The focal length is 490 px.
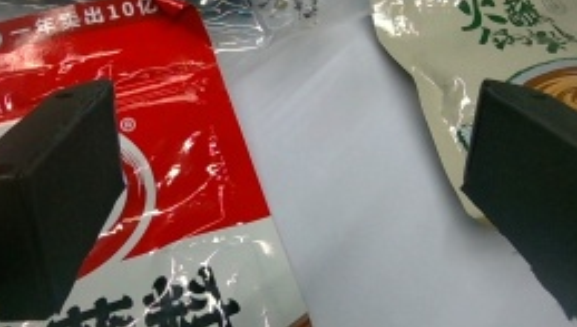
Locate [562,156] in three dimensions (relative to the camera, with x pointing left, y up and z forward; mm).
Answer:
(-45, 1, 81)

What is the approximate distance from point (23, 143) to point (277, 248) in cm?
10.0

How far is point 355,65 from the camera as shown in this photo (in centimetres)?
21.4

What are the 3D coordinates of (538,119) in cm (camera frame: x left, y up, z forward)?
(-4.4, 0.8, 8.6)

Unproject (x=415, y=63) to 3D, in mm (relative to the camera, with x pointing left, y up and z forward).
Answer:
(-56, 44, 214)

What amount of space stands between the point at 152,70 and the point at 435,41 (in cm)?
12.9

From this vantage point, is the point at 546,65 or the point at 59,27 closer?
the point at 59,27

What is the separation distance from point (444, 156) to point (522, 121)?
0.100 m

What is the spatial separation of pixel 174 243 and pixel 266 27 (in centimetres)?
9.6

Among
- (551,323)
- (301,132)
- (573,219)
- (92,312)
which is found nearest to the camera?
(573,219)

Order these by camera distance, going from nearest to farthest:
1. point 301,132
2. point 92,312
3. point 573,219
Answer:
1. point 573,219
2. point 92,312
3. point 301,132

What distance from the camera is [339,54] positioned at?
8.50 inches

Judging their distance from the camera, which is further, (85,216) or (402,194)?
(402,194)

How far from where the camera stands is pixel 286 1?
0.683 feet

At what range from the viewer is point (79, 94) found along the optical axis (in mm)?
94

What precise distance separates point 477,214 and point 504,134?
8.9cm

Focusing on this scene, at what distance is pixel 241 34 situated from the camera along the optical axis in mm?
194

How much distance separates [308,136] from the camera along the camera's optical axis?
19.0cm

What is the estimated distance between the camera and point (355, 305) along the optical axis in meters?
0.158

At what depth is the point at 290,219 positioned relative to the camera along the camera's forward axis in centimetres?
17.1

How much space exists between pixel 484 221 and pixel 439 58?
0.076m

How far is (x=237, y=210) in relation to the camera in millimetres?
168
